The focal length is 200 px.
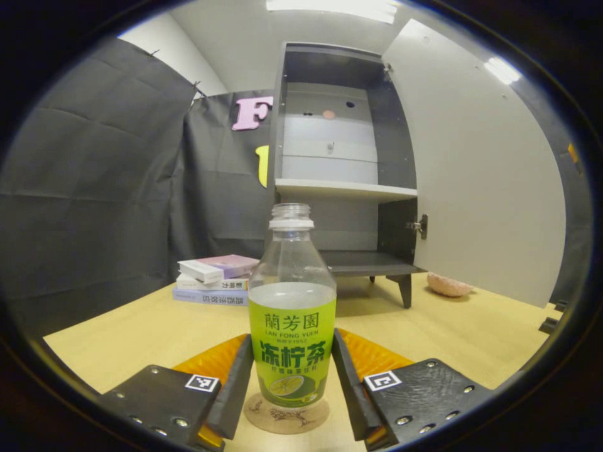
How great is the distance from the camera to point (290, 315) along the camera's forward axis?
0.096 m

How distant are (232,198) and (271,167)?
0.630 meters

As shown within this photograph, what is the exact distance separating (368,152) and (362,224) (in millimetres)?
323

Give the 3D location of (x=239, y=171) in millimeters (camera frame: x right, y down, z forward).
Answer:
(-333, -334, 1004)

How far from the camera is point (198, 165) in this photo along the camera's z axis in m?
0.971

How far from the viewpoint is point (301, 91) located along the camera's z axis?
0.701 m

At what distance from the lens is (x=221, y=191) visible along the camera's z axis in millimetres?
977

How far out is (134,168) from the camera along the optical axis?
68.0 centimetres

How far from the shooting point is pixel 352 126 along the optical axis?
2.328ft

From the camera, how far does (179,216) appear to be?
3.116 ft

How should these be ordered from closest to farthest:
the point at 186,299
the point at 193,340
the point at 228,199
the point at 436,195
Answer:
the point at 193,340 → the point at 436,195 → the point at 186,299 → the point at 228,199

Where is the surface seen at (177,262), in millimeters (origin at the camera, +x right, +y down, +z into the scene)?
(-679, 231, 933)

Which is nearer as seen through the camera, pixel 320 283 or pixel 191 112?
pixel 320 283

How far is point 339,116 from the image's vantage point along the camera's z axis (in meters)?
0.708

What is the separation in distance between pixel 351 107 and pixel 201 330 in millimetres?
1018

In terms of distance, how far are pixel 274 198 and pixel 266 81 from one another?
2.926 metres

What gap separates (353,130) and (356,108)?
147 mm

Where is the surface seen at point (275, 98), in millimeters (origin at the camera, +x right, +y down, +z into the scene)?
(-58, -365, 407)

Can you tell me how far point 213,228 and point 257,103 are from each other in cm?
100.8

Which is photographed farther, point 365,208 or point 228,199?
point 228,199

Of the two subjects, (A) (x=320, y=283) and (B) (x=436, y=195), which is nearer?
(A) (x=320, y=283)

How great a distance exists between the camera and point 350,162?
706mm

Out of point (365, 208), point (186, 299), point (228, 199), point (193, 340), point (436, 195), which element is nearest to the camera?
point (193, 340)
